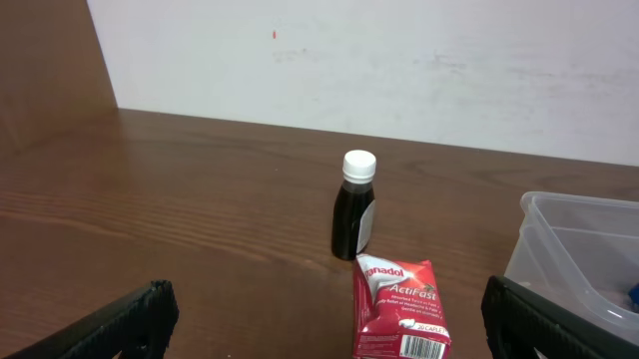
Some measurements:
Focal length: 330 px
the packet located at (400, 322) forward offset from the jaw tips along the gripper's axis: 0.097 m
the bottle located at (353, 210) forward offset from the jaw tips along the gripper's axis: 0.196 m
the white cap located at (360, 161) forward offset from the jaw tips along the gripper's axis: 0.201 m
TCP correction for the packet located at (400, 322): right 0.059 m and down 0.127 m
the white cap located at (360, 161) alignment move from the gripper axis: right 0.035 m and down 0.042 m
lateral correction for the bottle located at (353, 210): right
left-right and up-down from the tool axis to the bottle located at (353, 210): right 0.031 m and down 0.091 m
